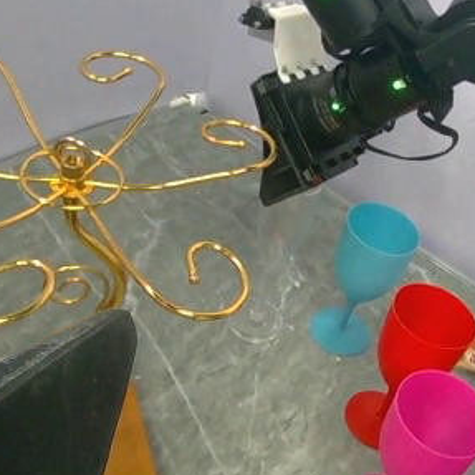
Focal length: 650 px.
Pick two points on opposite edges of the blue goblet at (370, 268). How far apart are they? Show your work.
Actual size ≈ 18.4 cm
Endpoints: (341, 354), (391, 207)
Apparent size = √((391 - 341)² + (354 - 207)²) = 155 px
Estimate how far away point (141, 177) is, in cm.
90.0
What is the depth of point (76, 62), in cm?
86.8
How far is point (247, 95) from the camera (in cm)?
107.8
